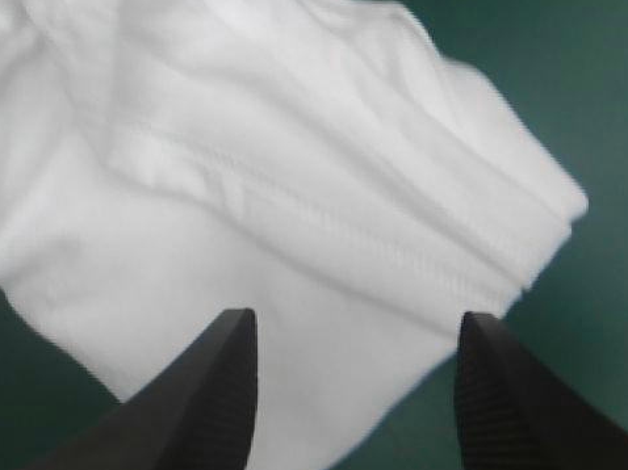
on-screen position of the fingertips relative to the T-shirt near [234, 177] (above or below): below
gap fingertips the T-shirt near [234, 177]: 4 inches
